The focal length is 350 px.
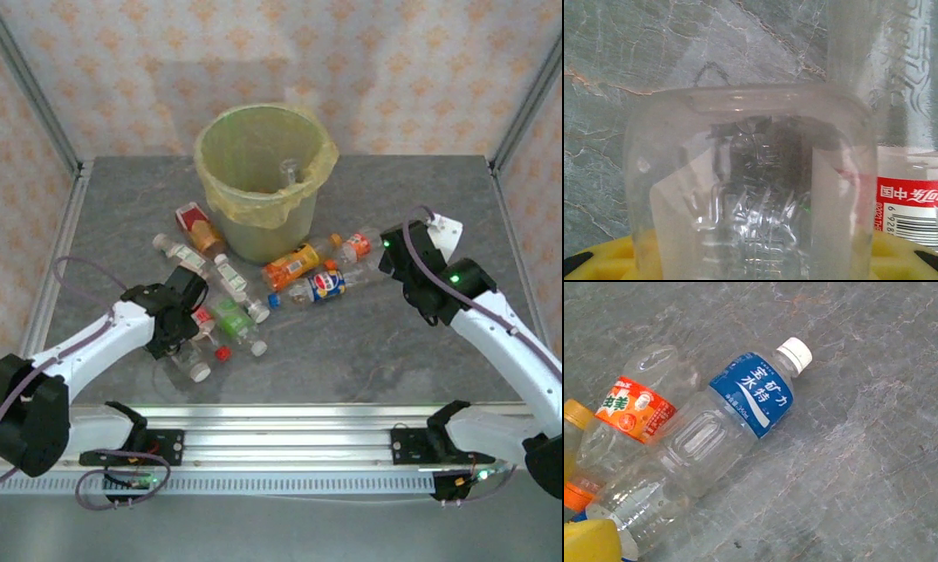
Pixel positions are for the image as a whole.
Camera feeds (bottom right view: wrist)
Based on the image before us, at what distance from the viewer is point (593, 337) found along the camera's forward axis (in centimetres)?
40.3

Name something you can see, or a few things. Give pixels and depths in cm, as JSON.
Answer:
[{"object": "table", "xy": [906, 372], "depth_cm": 33.6}, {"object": "blue-labelled bottle", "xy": [727, 428], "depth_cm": 28.5}]

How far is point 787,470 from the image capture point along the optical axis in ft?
1.055

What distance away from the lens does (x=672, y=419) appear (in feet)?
0.995

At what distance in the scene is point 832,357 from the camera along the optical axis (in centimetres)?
35.3

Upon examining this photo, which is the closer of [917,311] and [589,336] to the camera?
[917,311]

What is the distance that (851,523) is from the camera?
29.8 cm

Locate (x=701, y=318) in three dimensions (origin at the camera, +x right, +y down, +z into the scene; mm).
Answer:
(-53, -115, 392)

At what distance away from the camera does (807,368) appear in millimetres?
353

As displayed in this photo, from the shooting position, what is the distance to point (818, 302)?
378mm

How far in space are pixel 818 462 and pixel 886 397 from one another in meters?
0.094

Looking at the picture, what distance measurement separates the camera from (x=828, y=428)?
32.9 centimetres

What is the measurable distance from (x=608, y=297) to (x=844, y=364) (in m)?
0.282

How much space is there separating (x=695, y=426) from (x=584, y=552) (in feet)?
0.660

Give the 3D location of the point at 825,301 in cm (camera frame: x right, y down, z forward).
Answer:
(8.2, -13.4, 37.7)

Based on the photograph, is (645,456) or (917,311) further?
(917,311)

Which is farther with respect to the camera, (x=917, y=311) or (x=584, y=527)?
(x=917, y=311)

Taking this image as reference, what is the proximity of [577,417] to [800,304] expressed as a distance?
0.247 m
